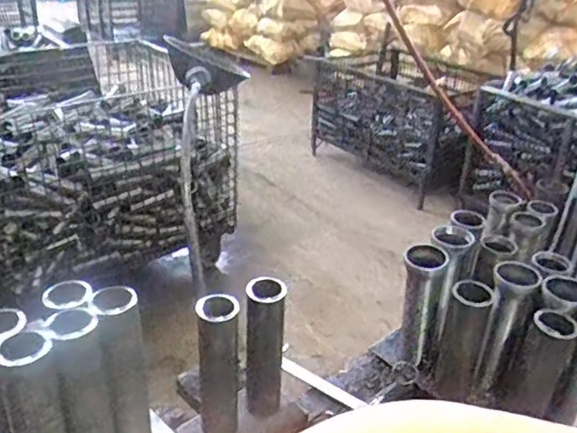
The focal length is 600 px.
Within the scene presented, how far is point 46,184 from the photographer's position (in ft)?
6.203

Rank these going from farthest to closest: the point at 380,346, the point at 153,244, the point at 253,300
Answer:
the point at 153,244, the point at 380,346, the point at 253,300

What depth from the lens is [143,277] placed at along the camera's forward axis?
2.245 meters

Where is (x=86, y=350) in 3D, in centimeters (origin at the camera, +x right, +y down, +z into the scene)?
(-18.0, 11.9, 53.2)

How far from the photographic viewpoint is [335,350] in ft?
6.745

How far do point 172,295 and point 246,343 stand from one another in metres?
1.702

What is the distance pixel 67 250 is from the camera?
2017 millimetres

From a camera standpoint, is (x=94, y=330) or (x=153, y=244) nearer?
(x=94, y=330)

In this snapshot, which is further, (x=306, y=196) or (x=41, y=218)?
(x=306, y=196)

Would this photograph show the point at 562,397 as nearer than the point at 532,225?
Yes

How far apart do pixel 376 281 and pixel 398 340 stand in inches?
60.89

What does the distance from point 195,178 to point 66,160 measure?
0.489 m

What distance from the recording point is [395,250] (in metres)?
2.758

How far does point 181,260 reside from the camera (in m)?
2.347

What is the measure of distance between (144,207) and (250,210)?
870 mm

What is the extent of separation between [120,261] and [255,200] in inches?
36.64

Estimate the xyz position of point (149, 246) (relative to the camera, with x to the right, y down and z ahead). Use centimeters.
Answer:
(-51.3, 11.0, 220.5)

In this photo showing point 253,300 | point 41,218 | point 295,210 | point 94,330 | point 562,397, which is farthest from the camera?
point 295,210

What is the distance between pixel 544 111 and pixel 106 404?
233.2 cm

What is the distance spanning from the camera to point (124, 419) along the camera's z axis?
0.603 m

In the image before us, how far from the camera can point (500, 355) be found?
78.5cm

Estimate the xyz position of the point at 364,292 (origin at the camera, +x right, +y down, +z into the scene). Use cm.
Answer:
(29.6, 29.4, 231.7)

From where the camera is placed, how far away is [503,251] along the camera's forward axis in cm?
81.6
